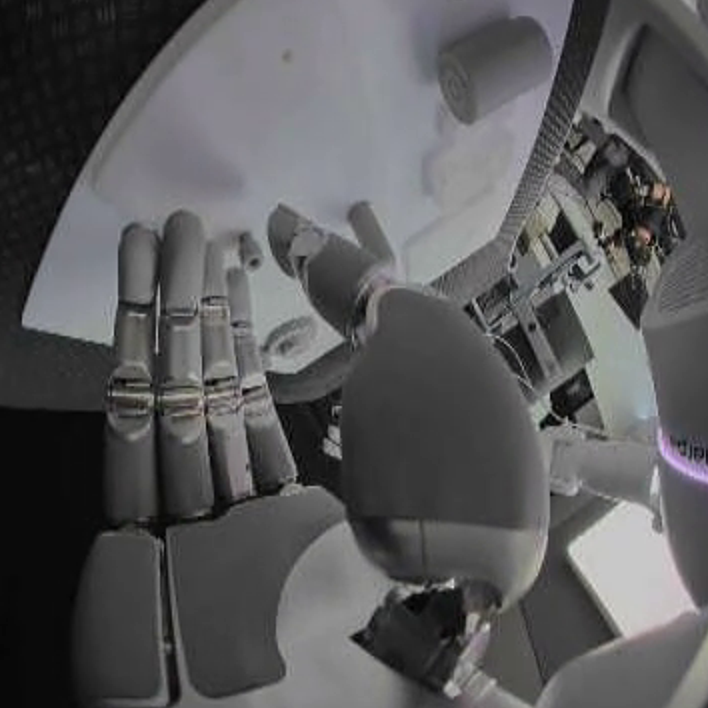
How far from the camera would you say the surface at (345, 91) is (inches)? 4.0 in
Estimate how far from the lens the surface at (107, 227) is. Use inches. 3.3 in
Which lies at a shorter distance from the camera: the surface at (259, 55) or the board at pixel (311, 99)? the surface at (259, 55)
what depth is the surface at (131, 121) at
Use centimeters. 6.3 cm
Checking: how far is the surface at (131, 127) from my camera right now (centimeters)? 5.9 cm
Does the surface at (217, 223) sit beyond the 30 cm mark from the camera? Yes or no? no
